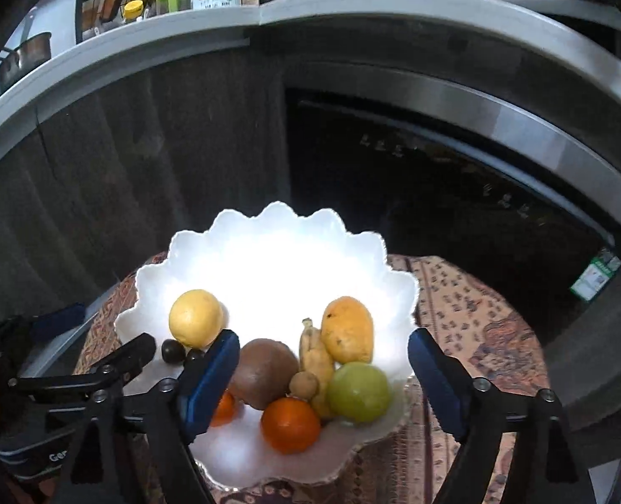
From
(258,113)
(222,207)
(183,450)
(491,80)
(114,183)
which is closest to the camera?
(183,450)

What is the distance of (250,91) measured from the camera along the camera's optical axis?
39.9 cm

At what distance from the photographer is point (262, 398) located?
0.17m

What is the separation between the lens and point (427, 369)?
0.09 meters

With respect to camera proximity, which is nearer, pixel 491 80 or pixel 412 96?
pixel 491 80

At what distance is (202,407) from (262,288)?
219 millimetres

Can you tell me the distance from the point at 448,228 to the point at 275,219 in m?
0.25

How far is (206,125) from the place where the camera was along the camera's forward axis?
377 millimetres

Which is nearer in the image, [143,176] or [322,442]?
[322,442]

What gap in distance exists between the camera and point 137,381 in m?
0.17

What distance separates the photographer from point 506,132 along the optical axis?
8.07 inches

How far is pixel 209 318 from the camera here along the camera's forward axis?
0.23 metres

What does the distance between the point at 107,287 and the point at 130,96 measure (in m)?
0.32

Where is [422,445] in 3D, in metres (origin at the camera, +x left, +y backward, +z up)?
(-0.099, -0.169, -0.175)

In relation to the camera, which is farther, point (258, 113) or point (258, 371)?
point (258, 113)

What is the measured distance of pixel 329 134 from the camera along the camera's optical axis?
0.40m

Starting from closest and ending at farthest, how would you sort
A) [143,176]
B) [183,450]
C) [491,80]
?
[183,450]
[491,80]
[143,176]

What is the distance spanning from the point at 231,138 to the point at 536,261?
532mm

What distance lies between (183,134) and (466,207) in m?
0.44

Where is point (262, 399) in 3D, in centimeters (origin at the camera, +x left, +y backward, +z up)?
(3.8, -17.2, -11.2)

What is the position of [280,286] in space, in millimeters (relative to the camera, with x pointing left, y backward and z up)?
(34, -289, -39)

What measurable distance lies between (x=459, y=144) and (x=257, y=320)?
31.8cm

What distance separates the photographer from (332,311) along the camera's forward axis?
225mm
